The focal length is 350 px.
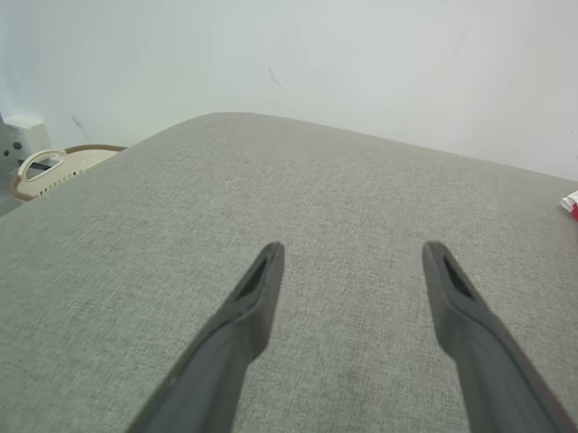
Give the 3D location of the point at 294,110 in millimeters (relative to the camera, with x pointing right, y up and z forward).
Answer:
(11, 188, 631)

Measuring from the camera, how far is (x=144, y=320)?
19.8cm

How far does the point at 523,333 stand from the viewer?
0.592 feet

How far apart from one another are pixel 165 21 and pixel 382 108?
394 mm

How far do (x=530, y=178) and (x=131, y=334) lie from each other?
0.413m

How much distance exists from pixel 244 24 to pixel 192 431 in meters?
0.644

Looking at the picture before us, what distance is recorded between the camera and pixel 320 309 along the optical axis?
0.654 feet

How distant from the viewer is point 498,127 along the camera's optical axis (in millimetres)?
531

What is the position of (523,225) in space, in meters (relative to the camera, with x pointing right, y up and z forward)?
(0.199, -0.006, 0.266)

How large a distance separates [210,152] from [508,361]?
34.4 centimetres

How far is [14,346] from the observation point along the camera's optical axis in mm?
191

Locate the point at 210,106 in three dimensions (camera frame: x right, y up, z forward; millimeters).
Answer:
(-141, 201, 679)

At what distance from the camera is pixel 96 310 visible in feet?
0.672

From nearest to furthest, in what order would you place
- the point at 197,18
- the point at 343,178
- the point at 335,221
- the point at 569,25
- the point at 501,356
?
the point at 501,356
the point at 335,221
the point at 343,178
the point at 569,25
the point at 197,18

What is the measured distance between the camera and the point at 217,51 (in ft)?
2.069

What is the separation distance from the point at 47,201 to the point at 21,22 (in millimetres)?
629

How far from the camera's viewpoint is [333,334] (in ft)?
0.613

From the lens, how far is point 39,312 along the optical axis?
0.205 m

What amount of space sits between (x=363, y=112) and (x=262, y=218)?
401 millimetres

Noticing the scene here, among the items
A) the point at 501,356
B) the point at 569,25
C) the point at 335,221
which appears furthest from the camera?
the point at 569,25

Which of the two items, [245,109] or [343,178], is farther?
[245,109]

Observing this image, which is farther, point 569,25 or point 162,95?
point 162,95

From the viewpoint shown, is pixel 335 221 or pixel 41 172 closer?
pixel 335 221
